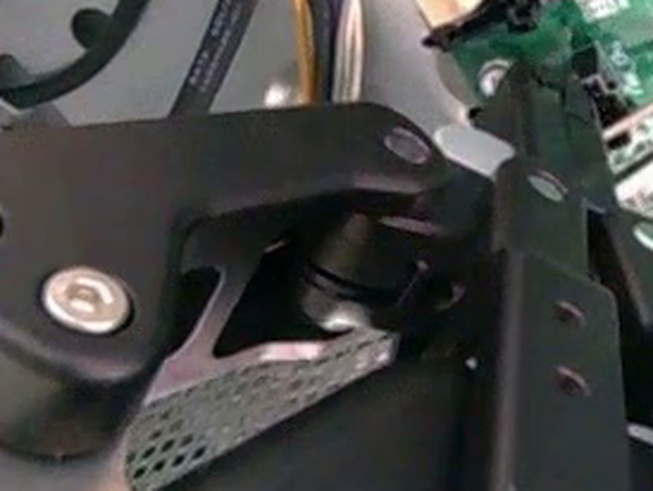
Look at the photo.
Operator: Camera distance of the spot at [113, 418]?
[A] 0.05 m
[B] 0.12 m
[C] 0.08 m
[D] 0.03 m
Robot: C
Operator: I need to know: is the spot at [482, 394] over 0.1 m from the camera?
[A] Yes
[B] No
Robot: B
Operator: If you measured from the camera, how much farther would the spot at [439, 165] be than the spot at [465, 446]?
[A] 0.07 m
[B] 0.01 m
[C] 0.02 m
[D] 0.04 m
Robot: D
